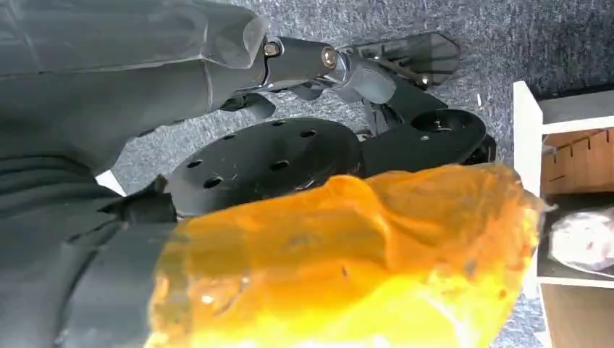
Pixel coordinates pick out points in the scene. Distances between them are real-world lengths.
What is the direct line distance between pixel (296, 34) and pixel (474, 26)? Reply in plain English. A straight line from pixel (296, 34) to pixel (474, 26) would be 0.304 m long.
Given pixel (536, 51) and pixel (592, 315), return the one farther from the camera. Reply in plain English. Between pixel (536, 51) and pixel (592, 315), the more distant from the lens is pixel (592, 315).
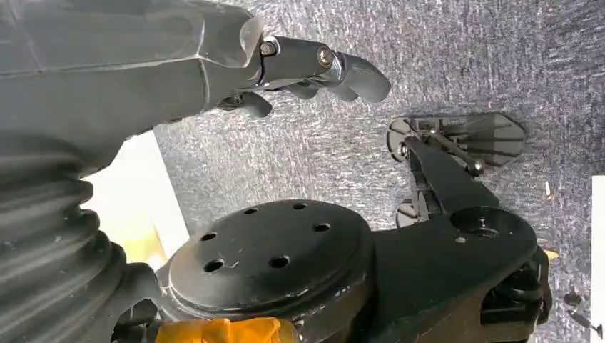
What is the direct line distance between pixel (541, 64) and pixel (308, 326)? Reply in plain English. A straight line from pixel (541, 64) to pixel (308, 326) would be 0.413 m long.
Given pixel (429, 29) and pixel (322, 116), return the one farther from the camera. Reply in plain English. Between pixel (429, 29) and pixel (322, 116), the more distant from the lens is pixel (322, 116).
